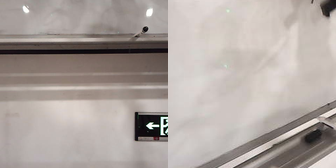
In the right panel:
Question: In three-dimensional space, how far apart are pixel (x=265, y=159) and the whiteboard near (x=178, y=39)? Answer in millimetres.
Answer: 269 mm

Question: How far back from the lens is the silver ledge near (x=276, y=154)? Answer in millimetres.
Answer: 536 mm

Question: How long would a straight line from the silver ledge near (x=276, y=154) to pixel (x=210, y=68) be? Answer in millimetres.
Answer: 219 mm

